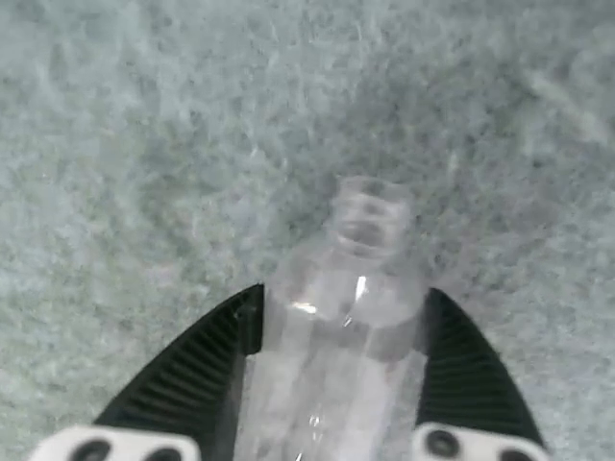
How far away does the capless bottle at <370, 226> sit from the point where this was shot? Answer in centimeters. Round it. -> ~13 cm
How far off is the surface at <530, 280> from whoever took this picture? Answer in centimeters. Round it. -> ~14 cm
What depth does the camera see the surface at <485, 175> at? Answer in centimeters. Round it. -> ~12 cm
I'm checking: the surface at <11, 427> further than 10 cm from the camera? -> yes
Say the depth of the surface at <525, 269>. Answer in centimeters. Round it. -> ~13 cm
what is distance of the surface at <330, 39> to the camera
Answer in centimeters. Round it. -> ~11 cm
How far away from the viewer does the surface at <373, 319> sit? Answer in centimeters. Round it. -> ~13 cm
I want to know how far the surface at <549, 293> is from the camera. Answer in centimeters. Round it. -> ~14 cm
